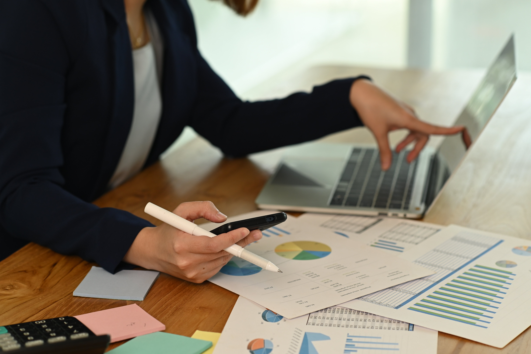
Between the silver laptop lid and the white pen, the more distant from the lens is the silver laptop lid.
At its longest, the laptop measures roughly 34 cm.
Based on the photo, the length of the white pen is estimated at 14 cm.
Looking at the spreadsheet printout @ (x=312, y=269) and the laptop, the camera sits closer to the spreadsheet printout.
